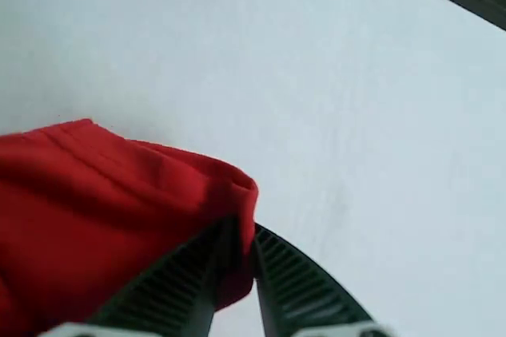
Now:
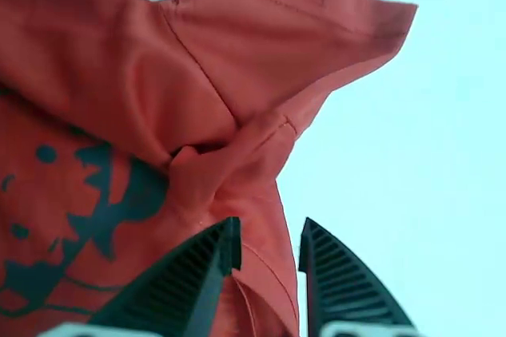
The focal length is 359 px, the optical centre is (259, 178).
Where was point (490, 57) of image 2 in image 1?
[353, 177]
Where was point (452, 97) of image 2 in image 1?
[322, 215]
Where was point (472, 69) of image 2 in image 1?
[339, 188]
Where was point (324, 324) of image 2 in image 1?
on the gripper
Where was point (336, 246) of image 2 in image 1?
on the gripper
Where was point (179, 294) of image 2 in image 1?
on the gripper
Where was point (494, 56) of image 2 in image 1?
[357, 176]
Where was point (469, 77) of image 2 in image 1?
[337, 196]
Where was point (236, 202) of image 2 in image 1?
out of view
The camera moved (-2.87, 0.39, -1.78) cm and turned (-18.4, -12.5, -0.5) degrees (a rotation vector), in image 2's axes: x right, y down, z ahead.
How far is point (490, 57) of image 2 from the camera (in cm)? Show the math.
Same point in image 1: (353, 177)
Lens distortion: small
With the camera's turn undone = (353, 177) rotated by (18.4, 12.5, 0.5) degrees = (453, 53)
Parallax in x = 453 - 490 = -37 px
Pixels from centre = 453 - 259 = 194 px
Depth = (focal length * move right - pixels from centre * move ahead) / parallax = (359 * (-2.87) - 194 * (-1.78)) / (-37) = (-1030.33 - (-345.32)) / (-37) = -685.01 / (-37) = 18.5 cm
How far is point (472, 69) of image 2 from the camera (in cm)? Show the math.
Same point in image 1: (339, 188)
Lens distortion: small
With the camera's turn undone = (339, 188) rotated by (18.4, 12.5, 0.5) degrees = (434, 66)
Parallax in x = 434 - 472 = -38 px
Pixels from centre = 434 - 259 = 175 px
Depth = (focal length * move right - pixels from centre * move ahead) / parallax = (359 * (-2.87) - 175 * (-1.78)) / (-38) = (-1030.33 - (-311.5)) / (-38) = -718.83 / (-38) = 18.9 cm
